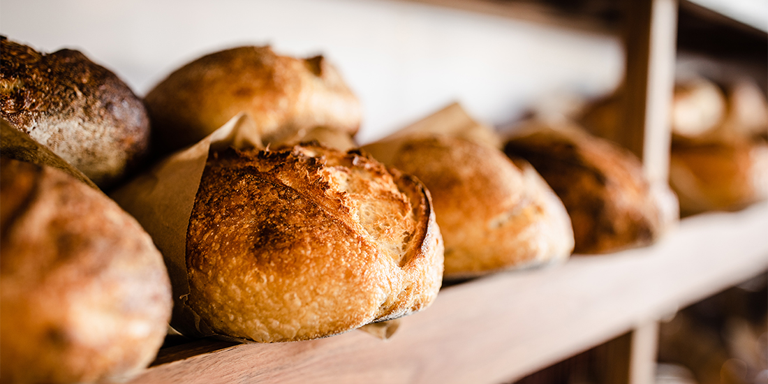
Measured across, the round bread bun at 308,245 comes to 15 centimetres.
In camera coordinates, the round bread bun at 308,245 has a depth of 38 centimetres.
